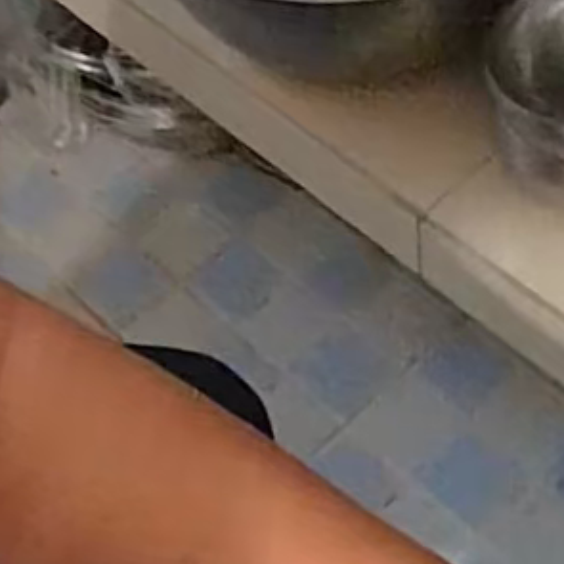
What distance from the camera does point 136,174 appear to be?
3.725 ft

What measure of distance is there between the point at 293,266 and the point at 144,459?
2.217 ft

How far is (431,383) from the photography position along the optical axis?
0.97 meters

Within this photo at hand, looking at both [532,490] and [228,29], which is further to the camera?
[532,490]

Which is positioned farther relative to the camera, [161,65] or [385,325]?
[385,325]

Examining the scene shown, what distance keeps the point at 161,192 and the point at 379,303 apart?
0.861ft

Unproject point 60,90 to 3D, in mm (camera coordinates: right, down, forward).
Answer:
(-212, -186, 1094)

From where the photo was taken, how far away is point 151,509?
36.8cm

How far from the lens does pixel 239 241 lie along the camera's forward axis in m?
1.07

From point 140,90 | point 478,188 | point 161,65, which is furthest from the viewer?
point 140,90

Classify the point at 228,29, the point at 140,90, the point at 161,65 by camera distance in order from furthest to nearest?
the point at 140,90, the point at 161,65, the point at 228,29

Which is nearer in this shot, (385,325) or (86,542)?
(86,542)

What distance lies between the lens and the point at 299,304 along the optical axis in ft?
3.39

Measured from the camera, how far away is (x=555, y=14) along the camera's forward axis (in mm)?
543

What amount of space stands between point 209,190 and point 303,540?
2.438 ft

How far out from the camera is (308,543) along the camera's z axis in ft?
1.20

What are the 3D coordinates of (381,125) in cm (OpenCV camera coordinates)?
(5.5, -8.7, 60.5)

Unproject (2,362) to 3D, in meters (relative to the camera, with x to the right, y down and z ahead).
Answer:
(-0.088, 0.025, 0.369)

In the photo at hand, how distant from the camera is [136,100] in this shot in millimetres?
1039

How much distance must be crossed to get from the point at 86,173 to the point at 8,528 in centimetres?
81.6

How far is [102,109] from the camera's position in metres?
1.07

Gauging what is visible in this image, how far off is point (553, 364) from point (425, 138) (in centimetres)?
14.1

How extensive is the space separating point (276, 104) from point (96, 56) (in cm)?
39.8
